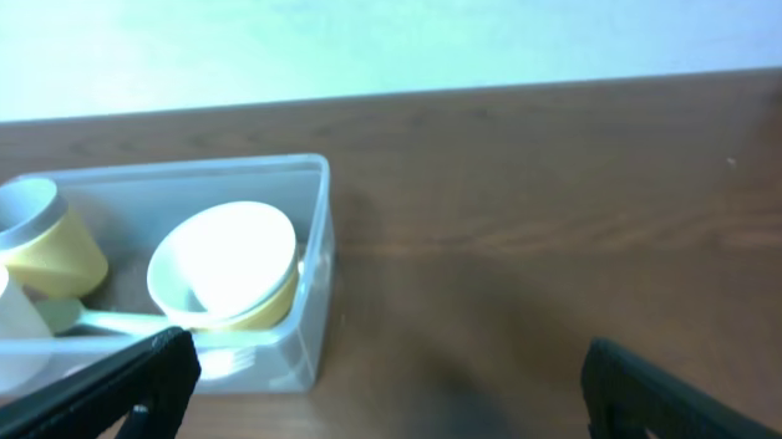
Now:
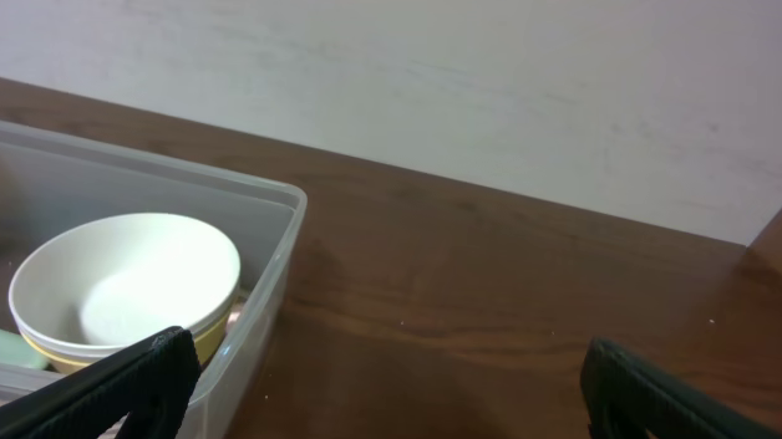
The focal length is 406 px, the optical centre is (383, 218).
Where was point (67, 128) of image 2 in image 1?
[122, 148]
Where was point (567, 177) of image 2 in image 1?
[573, 53]
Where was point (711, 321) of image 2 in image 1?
[731, 160]
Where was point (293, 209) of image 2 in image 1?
[319, 172]
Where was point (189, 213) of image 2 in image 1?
[242, 197]
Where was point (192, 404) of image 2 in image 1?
[289, 330]
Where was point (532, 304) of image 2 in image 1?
[548, 190]
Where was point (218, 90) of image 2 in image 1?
[226, 72]
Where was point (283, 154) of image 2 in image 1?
[301, 114]
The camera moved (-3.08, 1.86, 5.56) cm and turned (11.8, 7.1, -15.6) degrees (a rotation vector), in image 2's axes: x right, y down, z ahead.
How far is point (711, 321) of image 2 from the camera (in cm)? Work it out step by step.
Match in image 1: (731, 160)
Lens distortion: small
Without the rotation = (731, 160) rotated by (-11.8, -7.1, 15.6) degrees = (648, 326)
Parallax in x = 648 − 711 = -63 px
Pixels from centre = 648 − 383 = 265 px
Depth = (focal length × move right − pixels from centre × move ahead) ÷ parallax = (406 × (-3.08) − 265 × 5.56) ÷ (-63) = (-1250.48 − 1473.4) ÷ (-63) = -2723.88 ÷ (-63) = 43.2 cm
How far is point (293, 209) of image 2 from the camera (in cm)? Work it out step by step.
Match in image 1: (319, 172)
Lens distortion: small
Without the rotation = (319, 172) rotated by (-11.8, -7.1, 15.6) degrees = (271, 232)
Parallax in y = 232 − 209 = 23 px
Pixels from centre = 232 − 218 = 14 px
Depth = (focal length × move down − pixels from centre × move ahead) ÷ parallax = (406 × 1.86 − 14 × 5.56) ÷ 23 = (755.16 − 77.84) ÷ 23 = 677.32 ÷ 23 = 29.4 cm
